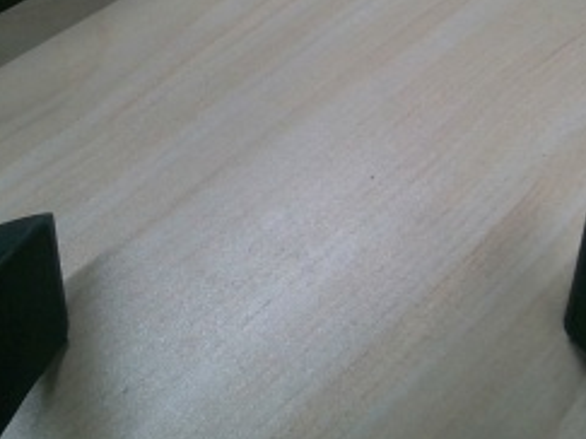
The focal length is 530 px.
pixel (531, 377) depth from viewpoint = 0.118 metres
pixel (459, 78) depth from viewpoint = 0.143 metres
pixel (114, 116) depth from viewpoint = 0.135 metres
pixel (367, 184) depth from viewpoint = 0.131 metres
